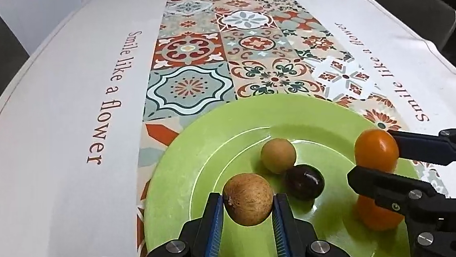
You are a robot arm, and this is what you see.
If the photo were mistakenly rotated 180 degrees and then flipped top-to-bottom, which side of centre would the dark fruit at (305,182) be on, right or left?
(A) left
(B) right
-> A
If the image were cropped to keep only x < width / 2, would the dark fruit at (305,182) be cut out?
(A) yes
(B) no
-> A
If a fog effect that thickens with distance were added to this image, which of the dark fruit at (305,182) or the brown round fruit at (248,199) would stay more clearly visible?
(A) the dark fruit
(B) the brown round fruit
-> B
